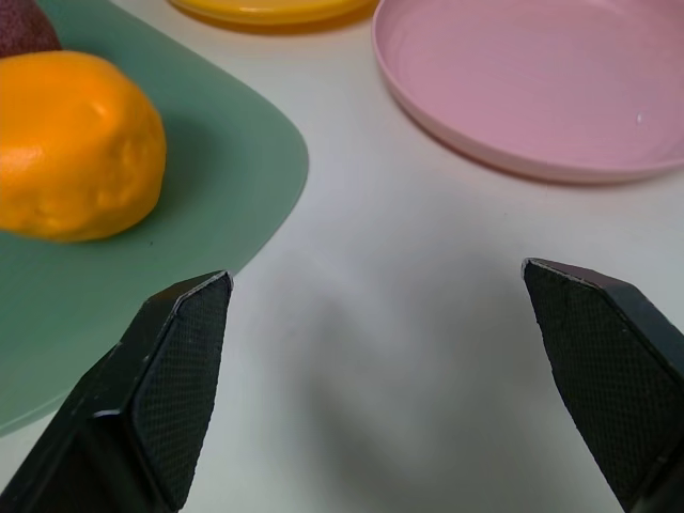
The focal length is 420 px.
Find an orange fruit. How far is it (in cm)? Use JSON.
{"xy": [74, 145], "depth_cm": 13.3}
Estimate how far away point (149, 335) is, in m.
0.067
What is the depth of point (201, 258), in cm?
17.4
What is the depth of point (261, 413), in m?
0.142
